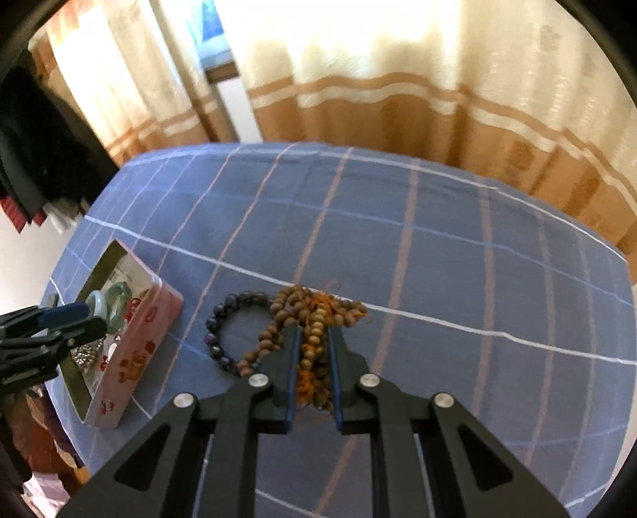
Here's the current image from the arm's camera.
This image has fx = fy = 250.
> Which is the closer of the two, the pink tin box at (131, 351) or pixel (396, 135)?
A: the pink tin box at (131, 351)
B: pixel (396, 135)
A
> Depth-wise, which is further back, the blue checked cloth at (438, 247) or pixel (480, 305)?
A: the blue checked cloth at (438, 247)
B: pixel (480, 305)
A
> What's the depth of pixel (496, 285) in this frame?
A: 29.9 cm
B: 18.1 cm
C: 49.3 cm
B
